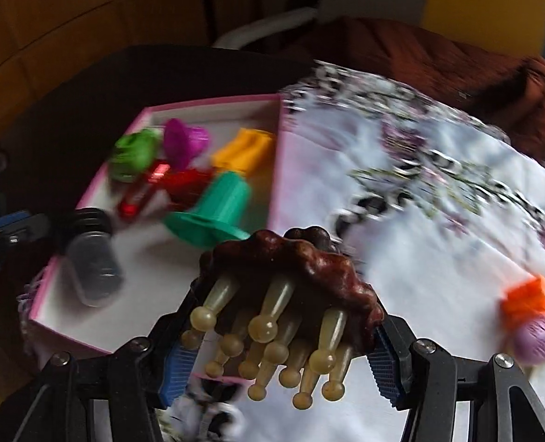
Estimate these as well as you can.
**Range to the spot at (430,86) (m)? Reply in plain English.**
From the lens, the spot at (430,86) is about 0.466 m away.

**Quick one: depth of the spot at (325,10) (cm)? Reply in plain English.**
Measured from the camera, the spot at (325,10) is 78.4 cm away.

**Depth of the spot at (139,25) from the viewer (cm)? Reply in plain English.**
The spot at (139,25) appears at a camera distance of 78.4 cm.

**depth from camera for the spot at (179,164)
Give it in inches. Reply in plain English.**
The z-distance from the camera to the spot at (179,164) is 10.9 in.

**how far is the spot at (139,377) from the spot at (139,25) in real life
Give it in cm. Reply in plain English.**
The spot at (139,377) lies at a distance from the spot at (139,25) of about 113.7 cm.

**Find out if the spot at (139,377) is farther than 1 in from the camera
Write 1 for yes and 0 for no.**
1

